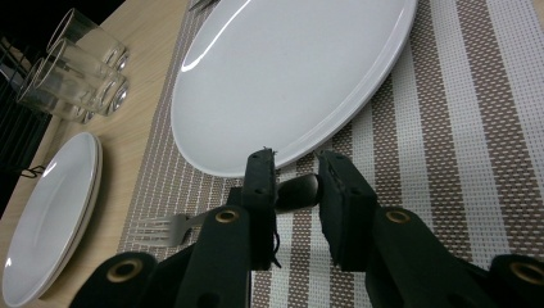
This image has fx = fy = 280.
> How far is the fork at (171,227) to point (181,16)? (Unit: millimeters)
287 mm
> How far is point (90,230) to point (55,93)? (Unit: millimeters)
175 mm
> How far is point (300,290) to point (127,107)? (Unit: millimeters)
327 mm
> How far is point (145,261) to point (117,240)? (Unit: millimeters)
236 mm
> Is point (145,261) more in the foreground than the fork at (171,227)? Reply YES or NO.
YES
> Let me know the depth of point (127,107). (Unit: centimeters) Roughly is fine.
36 cm
